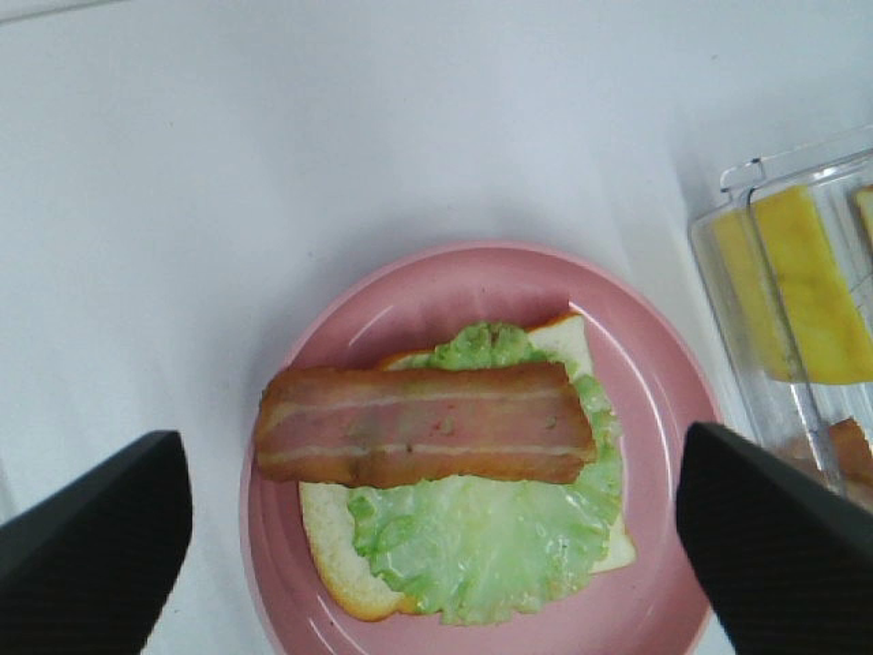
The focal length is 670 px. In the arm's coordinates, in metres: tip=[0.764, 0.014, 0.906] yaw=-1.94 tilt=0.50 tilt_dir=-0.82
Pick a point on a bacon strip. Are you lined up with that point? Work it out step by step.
Bacon strip: pixel (356, 429)
Where the gripper would land: (341, 409)
Offset right in the image ≈ 0.006 m
Offset up in the image ≈ -0.007 m
Image right, in the arm's axes = (cos(yaw), sin(yaw)) = (cos(-1.94), sin(-1.94)) = (-0.361, -0.933)
Image up, in the arm's axes = (-sin(yaw), cos(yaw)) = (0.933, -0.361)
Move = offset right × image right + offset up × image up = 0.006 × (-0.361, -0.933) + (-0.007) × (0.933, -0.361) = (-0.009, -0.003) m
Goal = tip + move = (0.764, 0.014) + (-0.009, -0.003) = (0.755, 0.011) m
Distance to move = √((-0.009)² + (-0.003)²) = 0.009 m
Lined up (within 0.02 m)? 0.009 < 0.02, so yes
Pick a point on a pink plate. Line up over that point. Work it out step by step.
Pink plate: pixel (647, 607)
Where the gripper would land: (341, 409)
Offset right in the image ≈ 0.140 m
Offset up in the image ≈ -0.090 m
Image right, in the arm's axes = (cos(yaw), sin(yaw)) = (cos(-1.94), sin(-1.94)) = (-0.361, -0.933)
Image up, in the arm's axes = (-sin(yaw), cos(yaw)) = (0.933, -0.361)
Move = offset right × image right + offset up × image up = 0.140 × (-0.361, -0.933) + (-0.090) × (0.933, -0.361) = (-0.135, -0.098) m
Goal = tip + move = (0.764, 0.014) + (-0.135, -0.098) = (0.629, -0.084) m
Distance to move = √((-0.135)² + (-0.098)²) = 0.167 m
Lined up to begin with (within 0.02 m)? 0.167 ≥ 0.02, so no
